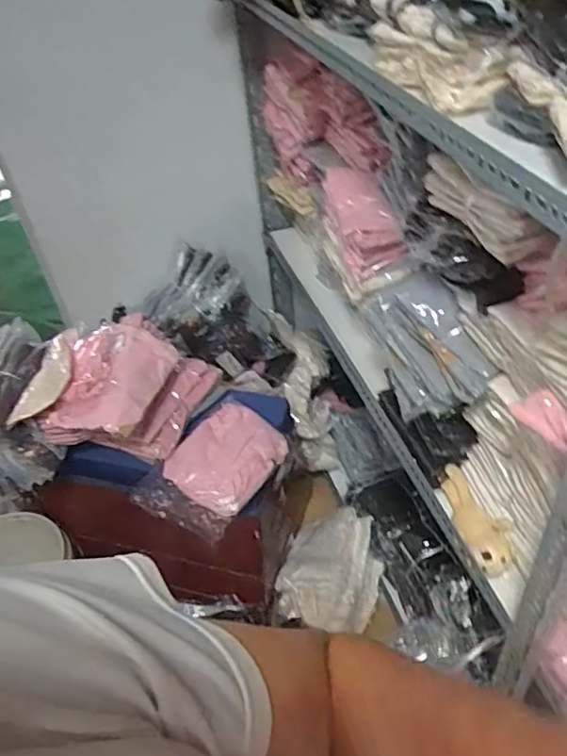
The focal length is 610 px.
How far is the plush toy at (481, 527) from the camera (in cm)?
97.8
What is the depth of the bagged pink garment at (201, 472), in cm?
135.1
